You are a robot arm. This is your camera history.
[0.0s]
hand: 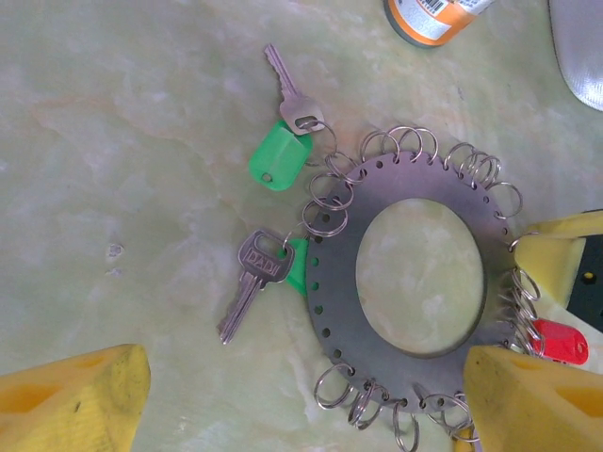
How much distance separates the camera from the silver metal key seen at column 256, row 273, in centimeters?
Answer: 17.3 cm.
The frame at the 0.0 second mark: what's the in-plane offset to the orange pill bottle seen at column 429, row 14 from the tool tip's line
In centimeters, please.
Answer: 6.7 cm to the right and 7.6 cm up.
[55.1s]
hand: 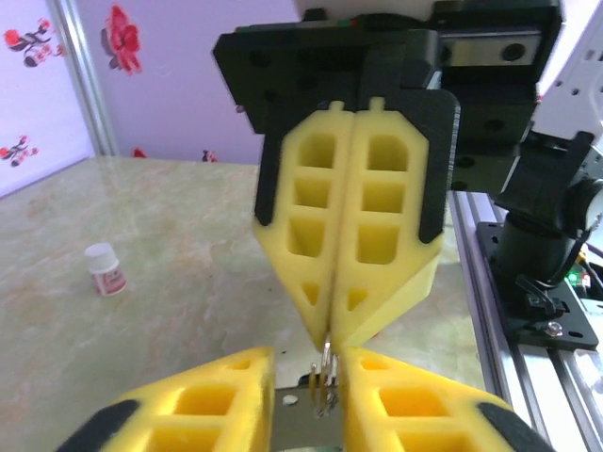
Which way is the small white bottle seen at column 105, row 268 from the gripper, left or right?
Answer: Left.
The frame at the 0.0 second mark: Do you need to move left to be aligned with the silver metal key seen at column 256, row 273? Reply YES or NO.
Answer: YES.
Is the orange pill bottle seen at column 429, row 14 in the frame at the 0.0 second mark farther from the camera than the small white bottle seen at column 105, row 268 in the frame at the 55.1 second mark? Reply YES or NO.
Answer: NO.
